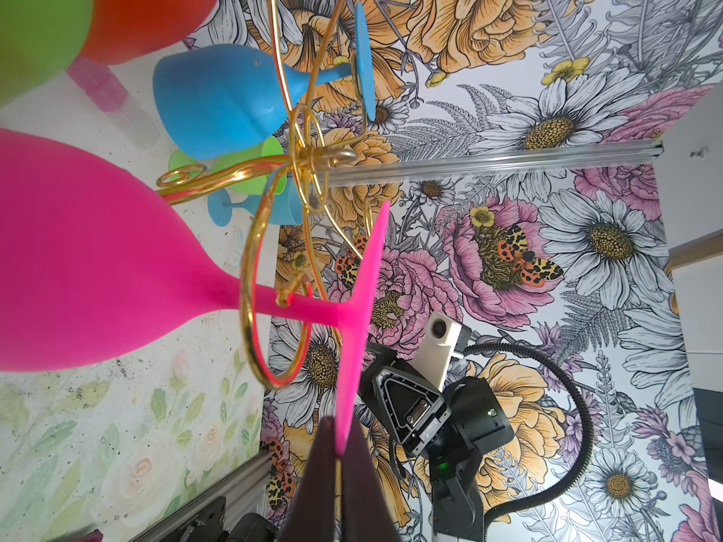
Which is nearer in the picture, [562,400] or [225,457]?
[225,457]

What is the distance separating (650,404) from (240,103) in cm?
94.9

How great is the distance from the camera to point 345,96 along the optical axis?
2.121ft

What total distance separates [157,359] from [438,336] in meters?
0.409

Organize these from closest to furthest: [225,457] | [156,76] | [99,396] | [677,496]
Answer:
[156,76], [99,396], [225,457], [677,496]

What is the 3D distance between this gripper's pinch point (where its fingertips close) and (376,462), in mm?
789

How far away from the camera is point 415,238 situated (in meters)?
0.872

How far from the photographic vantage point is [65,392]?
323mm

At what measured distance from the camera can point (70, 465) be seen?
32.7 cm

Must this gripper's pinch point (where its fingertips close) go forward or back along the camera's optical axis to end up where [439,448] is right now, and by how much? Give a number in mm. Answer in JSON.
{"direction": "forward", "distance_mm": 321}

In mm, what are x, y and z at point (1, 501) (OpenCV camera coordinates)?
(-340, 204, 270)

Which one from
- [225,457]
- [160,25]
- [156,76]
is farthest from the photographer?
[225,457]

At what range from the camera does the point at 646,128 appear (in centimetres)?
74.7

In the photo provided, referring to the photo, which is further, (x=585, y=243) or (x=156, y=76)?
(x=585, y=243)

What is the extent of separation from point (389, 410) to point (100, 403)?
35.5cm

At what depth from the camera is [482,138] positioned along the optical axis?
2.569 ft

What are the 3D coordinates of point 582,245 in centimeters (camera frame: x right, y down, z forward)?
(54.3, -6.1, 79.2)

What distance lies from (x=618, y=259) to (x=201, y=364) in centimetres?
95.2

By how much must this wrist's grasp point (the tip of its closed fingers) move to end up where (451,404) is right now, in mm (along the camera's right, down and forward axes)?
(120, 113, 311)

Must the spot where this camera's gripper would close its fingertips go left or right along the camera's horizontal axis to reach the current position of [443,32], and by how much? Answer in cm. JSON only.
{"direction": "right", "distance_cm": 14.3}

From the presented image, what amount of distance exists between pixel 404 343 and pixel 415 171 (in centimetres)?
45.8

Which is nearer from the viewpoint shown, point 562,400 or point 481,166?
point 562,400

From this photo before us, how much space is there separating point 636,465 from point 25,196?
99.9 centimetres

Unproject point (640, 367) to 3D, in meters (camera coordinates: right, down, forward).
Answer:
(0.615, 0.200, 0.726)

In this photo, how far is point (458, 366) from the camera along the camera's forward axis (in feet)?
2.592

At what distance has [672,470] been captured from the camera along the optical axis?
2.252ft

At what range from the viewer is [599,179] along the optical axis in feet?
2.667
